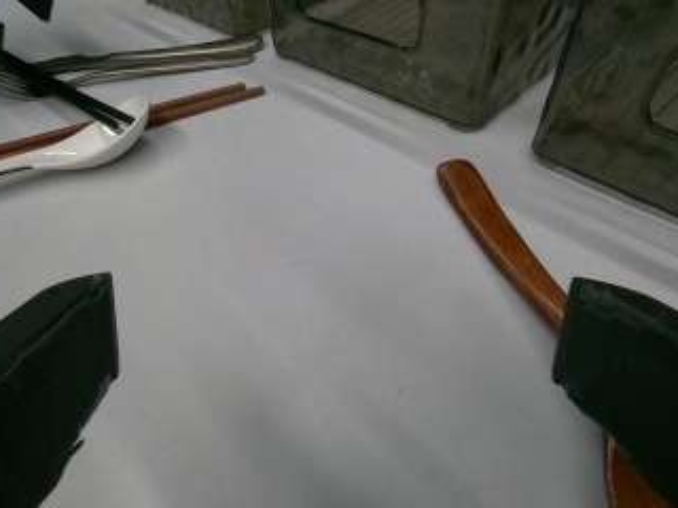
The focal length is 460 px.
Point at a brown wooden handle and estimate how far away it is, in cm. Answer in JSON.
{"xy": [467, 191], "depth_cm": 18.6}
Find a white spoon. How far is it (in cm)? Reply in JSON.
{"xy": [96, 144], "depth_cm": 23.7}
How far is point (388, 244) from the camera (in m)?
0.18
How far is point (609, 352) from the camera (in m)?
0.07
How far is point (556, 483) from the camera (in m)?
0.12
